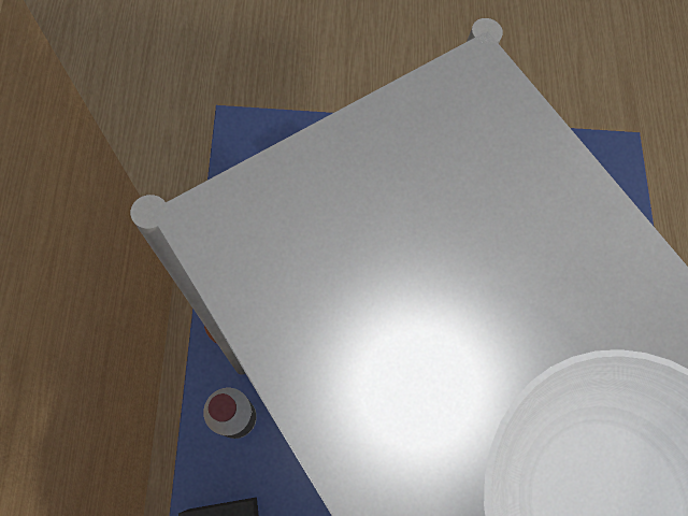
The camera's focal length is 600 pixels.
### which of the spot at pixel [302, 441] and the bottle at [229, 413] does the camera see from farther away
bottle at [229, 413]

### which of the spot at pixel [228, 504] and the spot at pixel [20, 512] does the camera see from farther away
spot at pixel [20, 512]

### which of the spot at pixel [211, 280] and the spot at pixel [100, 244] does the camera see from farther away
spot at pixel [100, 244]

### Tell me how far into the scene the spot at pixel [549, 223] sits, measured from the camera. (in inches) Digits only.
13.0

